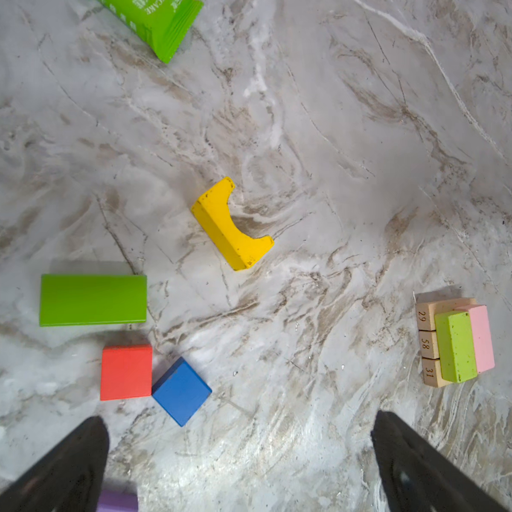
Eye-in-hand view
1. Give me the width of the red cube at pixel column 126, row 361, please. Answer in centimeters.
3.0 cm
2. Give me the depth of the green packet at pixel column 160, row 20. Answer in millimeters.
210 mm
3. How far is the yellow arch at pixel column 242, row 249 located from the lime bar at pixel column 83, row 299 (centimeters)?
10.6 cm
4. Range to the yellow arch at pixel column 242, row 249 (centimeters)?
20.4 cm
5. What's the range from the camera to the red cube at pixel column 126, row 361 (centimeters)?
18.3 cm
